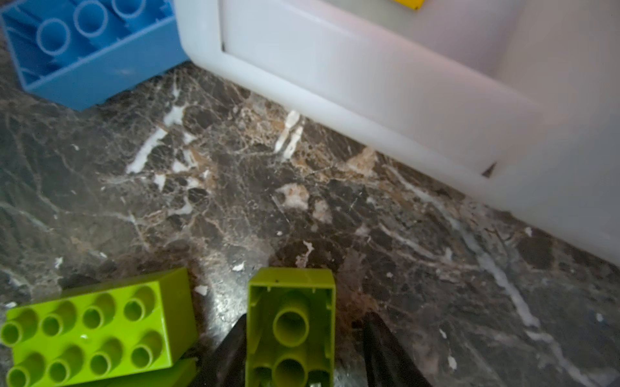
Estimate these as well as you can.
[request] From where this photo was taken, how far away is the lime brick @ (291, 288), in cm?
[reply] 8.6
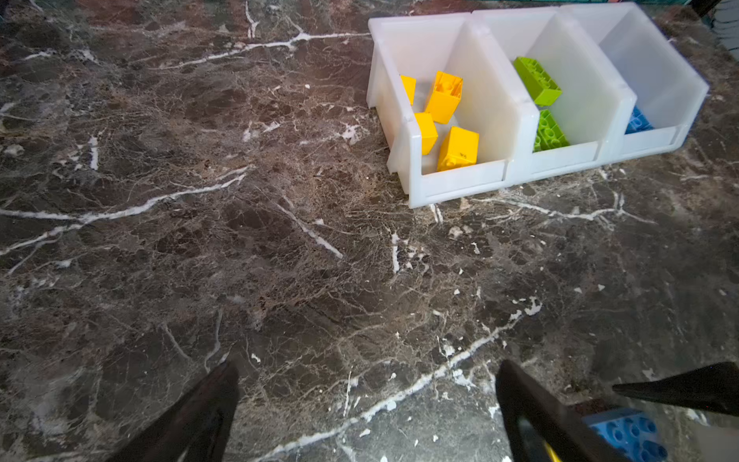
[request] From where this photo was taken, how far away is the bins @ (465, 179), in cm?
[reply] 26.4
